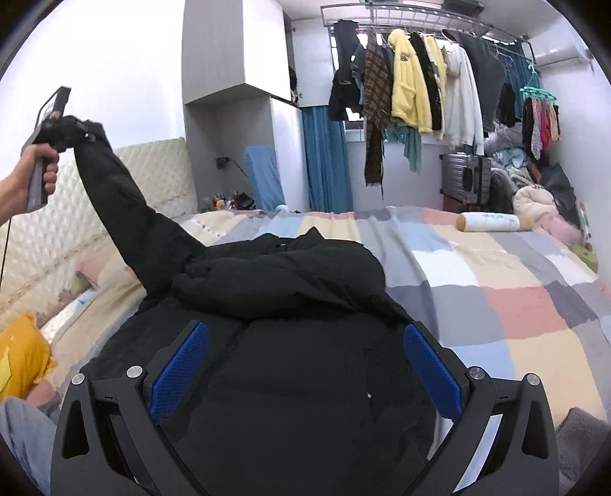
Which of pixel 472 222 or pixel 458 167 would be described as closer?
pixel 472 222

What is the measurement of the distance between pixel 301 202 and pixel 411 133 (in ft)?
3.59

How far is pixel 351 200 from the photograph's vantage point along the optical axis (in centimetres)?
225.8

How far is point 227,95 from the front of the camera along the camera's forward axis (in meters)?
1.13

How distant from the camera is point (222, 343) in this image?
322 millimetres

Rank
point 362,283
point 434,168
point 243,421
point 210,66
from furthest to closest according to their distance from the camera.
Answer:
point 434,168 → point 210,66 → point 362,283 → point 243,421

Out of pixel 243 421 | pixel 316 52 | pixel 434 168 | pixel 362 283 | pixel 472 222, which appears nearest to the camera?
pixel 243 421

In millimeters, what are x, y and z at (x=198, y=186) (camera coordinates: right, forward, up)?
(-656, 1327, 426)

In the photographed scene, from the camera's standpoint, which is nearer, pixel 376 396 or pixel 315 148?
pixel 376 396

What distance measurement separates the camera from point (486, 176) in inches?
52.79

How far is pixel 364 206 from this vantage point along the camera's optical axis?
89.81 inches

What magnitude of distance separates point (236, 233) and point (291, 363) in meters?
0.69

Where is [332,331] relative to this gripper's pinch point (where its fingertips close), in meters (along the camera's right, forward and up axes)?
(0.043, 0.213, -0.082)

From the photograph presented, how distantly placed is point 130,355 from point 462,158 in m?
2.13

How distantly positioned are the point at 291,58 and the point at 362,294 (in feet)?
7.53

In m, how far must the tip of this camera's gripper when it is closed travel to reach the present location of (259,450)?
0.16

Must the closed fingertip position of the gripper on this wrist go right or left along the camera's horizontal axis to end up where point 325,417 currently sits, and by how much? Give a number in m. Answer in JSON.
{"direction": "right", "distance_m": 0.022}

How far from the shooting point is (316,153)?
2052 mm

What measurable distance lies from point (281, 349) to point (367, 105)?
1.21 meters

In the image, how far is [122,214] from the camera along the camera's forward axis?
1.098 ft

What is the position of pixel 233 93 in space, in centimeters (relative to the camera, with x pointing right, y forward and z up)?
(-41.4, 110.4, 94.9)

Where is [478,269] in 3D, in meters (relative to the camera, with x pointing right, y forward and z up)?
(0.453, 0.482, -0.040)

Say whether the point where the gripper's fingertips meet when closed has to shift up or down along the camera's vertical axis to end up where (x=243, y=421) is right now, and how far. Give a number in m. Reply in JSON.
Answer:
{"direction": "down", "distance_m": 0.140}

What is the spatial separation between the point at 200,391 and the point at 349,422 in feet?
0.58

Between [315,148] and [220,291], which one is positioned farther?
[315,148]

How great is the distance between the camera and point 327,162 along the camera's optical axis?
6.787 feet

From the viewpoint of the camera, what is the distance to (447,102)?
1.07m
